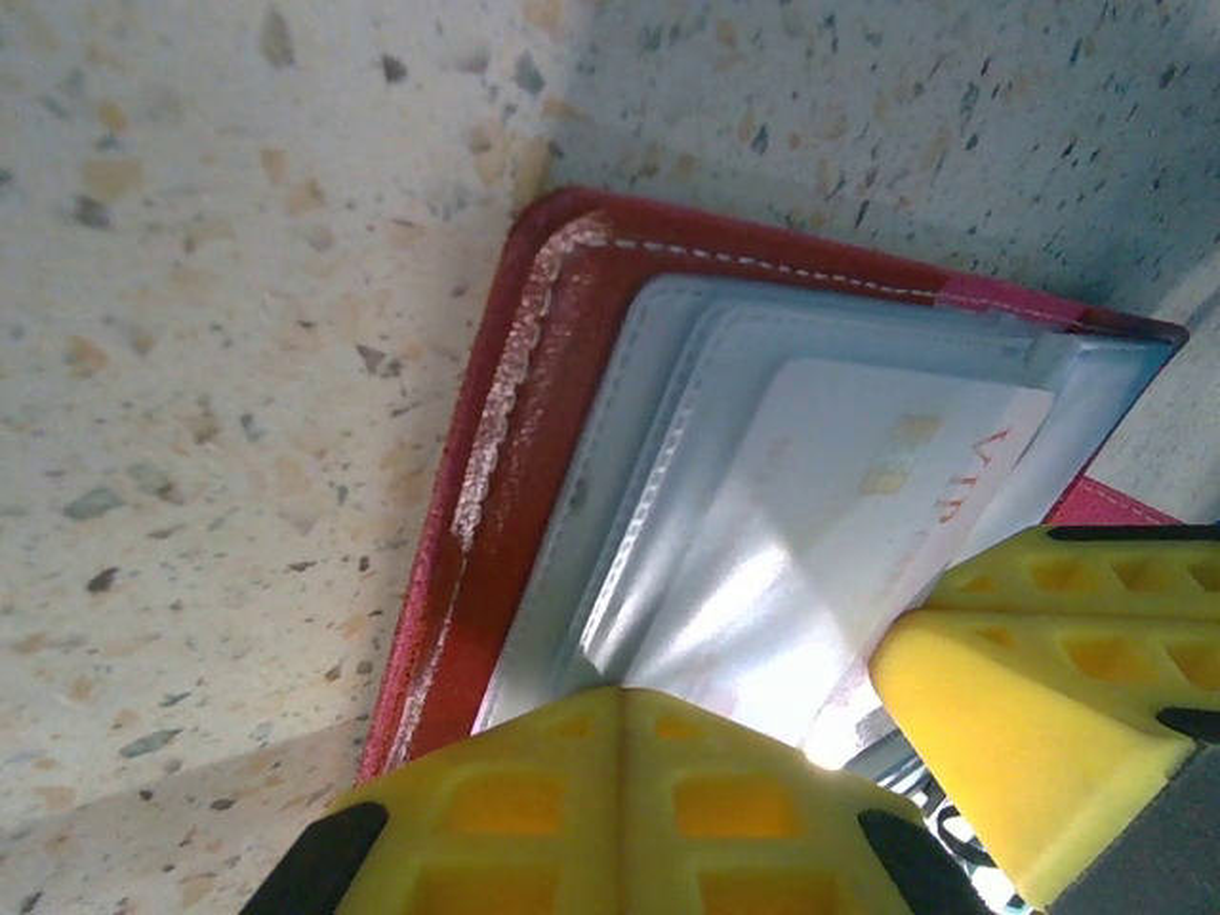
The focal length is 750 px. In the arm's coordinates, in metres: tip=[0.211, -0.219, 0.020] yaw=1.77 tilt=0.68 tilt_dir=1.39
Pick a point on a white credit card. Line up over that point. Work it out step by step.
White credit card: at (866, 467)
Spot straight below the gripper: (567, 664)
Error right in the picture ≈ 0.036 m
Error up in the picture ≈ 0.026 m
Picture right, in the arm's axes = (cos(yaw), sin(yaw)) = (cos(1.77), sin(1.77)) = (-0.198, 0.980)
Picture up, in the arm's axes = (-sin(yaw), cos(yaw)) = (-0.980, -0.198)
Move = error right × picture right + error up × picture up = 0.036 × (-0.198, 0.980) + 0.026 × (-0.980, -0.198) = (-0.033, 0.030) m
Target = tip + move = (0.211, -0.219) + (-0.033, 0.030) = (0.178, -0.189) m
Distance to move = √((-0.033)² + 0.030²) = 0.045 m
Lined up before moving (within 0.02 m)? 0.045 ≥ 0.02, so no
